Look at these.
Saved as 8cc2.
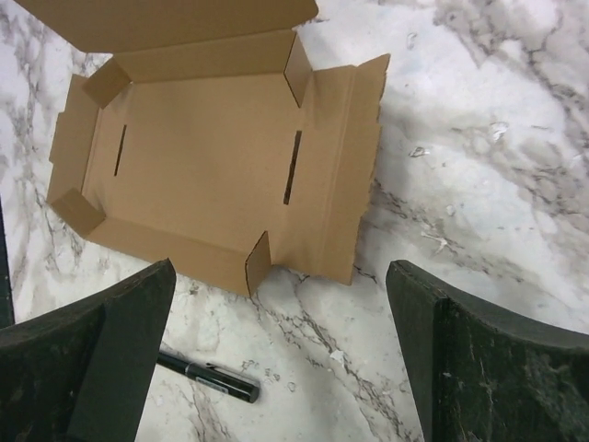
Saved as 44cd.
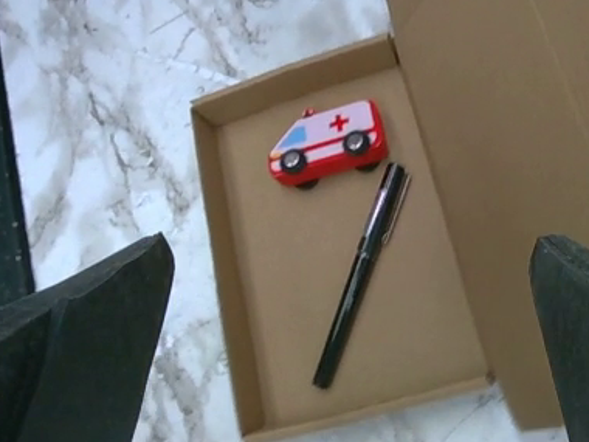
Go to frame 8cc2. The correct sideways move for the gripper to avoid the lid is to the right.
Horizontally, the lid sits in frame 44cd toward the right.
